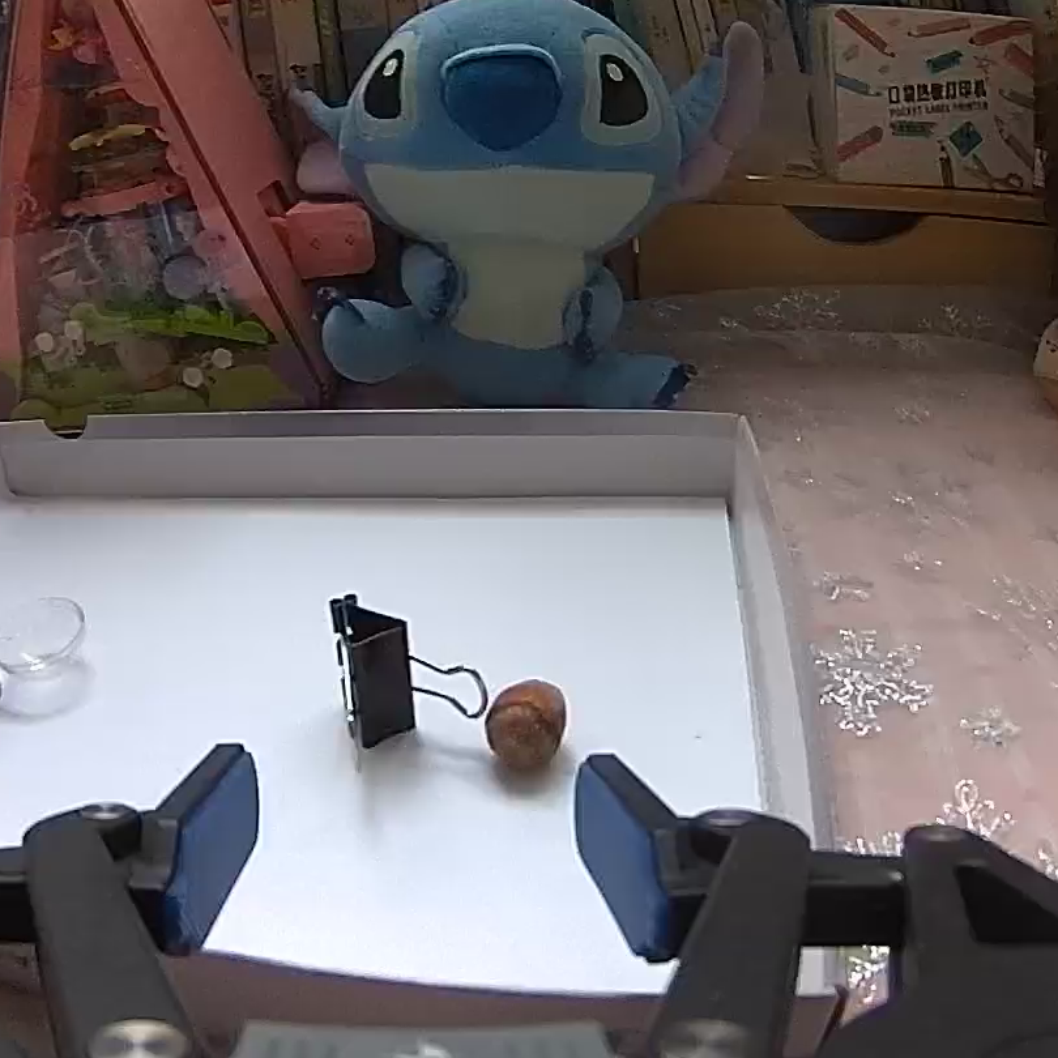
Question: Please estimate how far the small brown nut at [524, 725] lies from the binder clip at [376, 670].
Answer: roughly 3.8 centimetres

Question: What would you say the width of the small brown nut is?
Answer: About 1.9 centimetres across.

